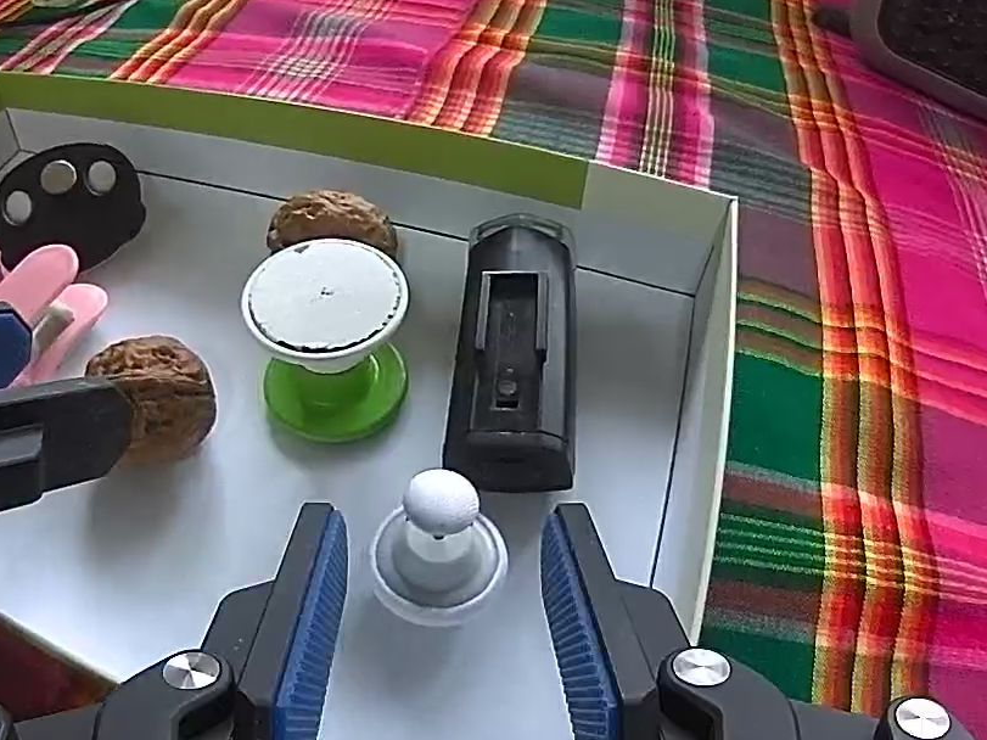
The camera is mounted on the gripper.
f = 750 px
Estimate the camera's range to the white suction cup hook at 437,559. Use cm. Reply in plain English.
Roughly 12.7 cm.
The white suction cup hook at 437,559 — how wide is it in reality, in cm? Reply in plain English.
roughly 2.3 cm
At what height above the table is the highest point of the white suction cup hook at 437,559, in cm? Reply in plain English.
Its top is 3.2 cm up.
